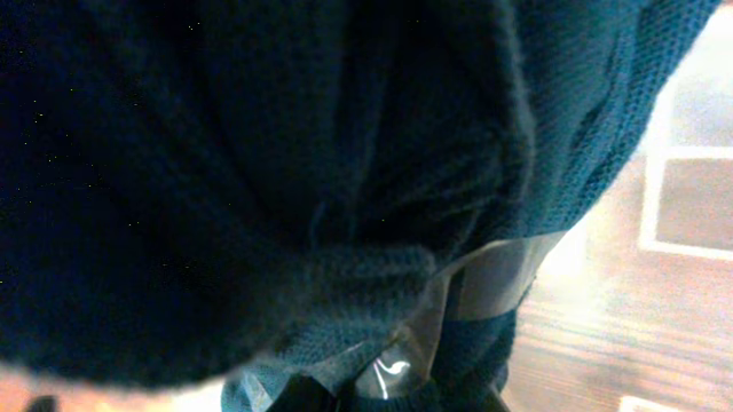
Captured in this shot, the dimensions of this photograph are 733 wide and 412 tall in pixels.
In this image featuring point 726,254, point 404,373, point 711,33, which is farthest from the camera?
point 711,33

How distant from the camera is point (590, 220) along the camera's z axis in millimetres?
287

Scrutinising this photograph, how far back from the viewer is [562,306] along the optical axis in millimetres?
284

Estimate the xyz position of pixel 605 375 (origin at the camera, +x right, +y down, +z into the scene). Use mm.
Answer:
(172, 122, 261)

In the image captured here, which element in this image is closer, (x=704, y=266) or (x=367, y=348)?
(x=367, y=348)

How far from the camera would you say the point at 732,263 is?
0.241 metres

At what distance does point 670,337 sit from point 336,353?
0.284m

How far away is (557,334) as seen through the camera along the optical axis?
0.282 m

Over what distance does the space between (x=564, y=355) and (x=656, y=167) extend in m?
0.156

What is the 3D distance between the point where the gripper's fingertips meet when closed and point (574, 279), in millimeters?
250

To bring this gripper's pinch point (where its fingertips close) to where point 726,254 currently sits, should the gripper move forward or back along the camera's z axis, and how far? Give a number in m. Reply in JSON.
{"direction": "forward", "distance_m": 0.149}

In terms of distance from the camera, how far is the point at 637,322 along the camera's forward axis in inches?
10.18

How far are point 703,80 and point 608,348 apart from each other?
0.208 m

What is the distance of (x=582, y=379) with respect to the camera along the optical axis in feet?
0.877

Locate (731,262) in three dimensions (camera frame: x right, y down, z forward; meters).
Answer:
(0.241, 0.038, 0.241)

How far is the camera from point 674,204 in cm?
26.3

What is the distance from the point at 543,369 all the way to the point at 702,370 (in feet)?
0.308

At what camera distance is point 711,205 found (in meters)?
0.252

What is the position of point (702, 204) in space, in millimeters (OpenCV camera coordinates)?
(235, 0, 255)

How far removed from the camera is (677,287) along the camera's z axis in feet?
0.827

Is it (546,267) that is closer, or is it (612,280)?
(612,280)

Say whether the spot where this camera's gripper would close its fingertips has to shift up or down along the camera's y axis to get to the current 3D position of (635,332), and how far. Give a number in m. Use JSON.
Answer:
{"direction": "down", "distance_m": 0.055}

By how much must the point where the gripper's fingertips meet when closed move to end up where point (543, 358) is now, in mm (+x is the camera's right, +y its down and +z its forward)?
(138, 83, 188)

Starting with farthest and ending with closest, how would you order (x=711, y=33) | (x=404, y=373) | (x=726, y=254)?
(x=711, y=33) → (x=726, y=254) → (x=404, y=373)

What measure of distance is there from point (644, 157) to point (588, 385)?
0.174 m
